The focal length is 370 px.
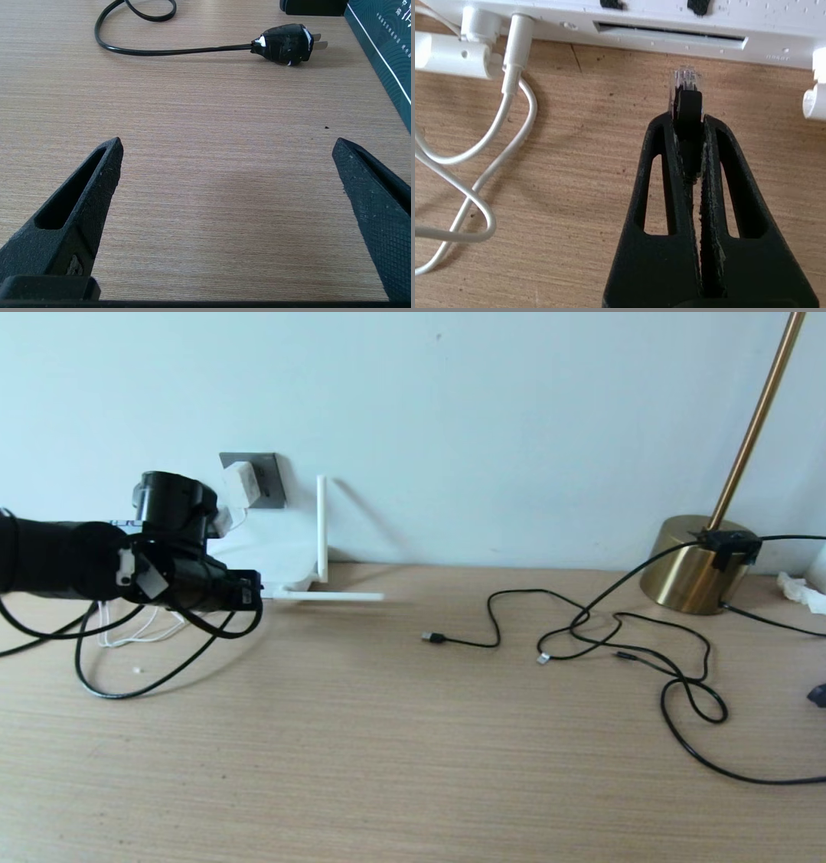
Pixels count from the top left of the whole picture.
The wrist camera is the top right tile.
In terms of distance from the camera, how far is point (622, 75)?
0.154 meters

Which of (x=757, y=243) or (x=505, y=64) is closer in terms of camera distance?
(x=757, y=243)

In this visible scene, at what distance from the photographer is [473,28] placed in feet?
0.455

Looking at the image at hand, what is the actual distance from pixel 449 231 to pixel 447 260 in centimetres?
1.4

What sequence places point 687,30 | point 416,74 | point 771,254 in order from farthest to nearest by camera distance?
point 416,74 > point 687,30 > point 771,254

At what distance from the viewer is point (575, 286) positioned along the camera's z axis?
15.0 centimetres

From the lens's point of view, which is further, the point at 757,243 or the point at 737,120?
the point at 737,120

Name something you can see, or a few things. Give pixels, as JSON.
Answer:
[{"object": "ethernet cable", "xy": [687, 103]}, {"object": "thin white cord", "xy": [437, 160]}]

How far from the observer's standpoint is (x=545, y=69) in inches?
6.30

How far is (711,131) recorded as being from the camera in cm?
11.0

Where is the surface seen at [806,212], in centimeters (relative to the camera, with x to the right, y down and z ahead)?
(7.2, 2.3, 13.7)

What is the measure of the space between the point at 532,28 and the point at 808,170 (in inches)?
4.73

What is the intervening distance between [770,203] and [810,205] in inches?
0.60

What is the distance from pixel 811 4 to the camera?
0.112m

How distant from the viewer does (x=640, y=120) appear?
151 mm

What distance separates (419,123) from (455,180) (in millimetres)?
37

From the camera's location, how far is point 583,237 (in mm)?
151

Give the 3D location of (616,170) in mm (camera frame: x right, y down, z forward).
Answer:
(-1, 7, 151)
